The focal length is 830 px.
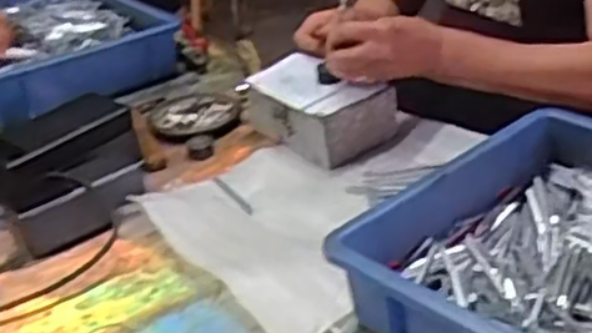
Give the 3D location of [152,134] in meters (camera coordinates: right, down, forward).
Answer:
(-0.161, -0.037, 0.935)

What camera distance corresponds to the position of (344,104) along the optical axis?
0.828 m

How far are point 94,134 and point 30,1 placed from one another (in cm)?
54.7

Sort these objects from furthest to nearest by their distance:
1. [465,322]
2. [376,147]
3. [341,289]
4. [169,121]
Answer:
[169,121], [376,147], [341,289], [465,322]

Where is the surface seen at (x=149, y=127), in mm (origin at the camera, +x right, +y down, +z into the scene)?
(-167, -44, 942)

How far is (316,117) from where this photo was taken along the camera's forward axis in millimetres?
827

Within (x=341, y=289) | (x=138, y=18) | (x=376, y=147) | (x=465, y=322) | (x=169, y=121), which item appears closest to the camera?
(x=465, y=322)

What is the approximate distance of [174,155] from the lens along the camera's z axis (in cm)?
88.6

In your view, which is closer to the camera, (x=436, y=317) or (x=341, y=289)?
(x=436, y=317)

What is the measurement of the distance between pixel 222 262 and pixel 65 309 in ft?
0.450

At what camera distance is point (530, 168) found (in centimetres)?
72.1

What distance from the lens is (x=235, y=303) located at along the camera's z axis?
0.663 meters

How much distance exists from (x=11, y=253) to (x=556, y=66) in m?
0.544

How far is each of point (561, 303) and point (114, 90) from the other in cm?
67.6

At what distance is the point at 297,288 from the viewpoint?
0.661 metres

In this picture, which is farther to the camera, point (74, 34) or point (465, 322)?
point (74, 34)

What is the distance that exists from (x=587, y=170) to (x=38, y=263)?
49.0 cm

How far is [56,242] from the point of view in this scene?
0.760 metres

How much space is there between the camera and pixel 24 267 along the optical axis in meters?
0.749

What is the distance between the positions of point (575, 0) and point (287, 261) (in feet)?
1.604

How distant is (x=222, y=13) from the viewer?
268.3 centimetres

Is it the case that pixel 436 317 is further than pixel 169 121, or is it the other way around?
pixel 169 121

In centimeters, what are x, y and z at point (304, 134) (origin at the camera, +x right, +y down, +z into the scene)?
(0.8, -3.3, 84.8)
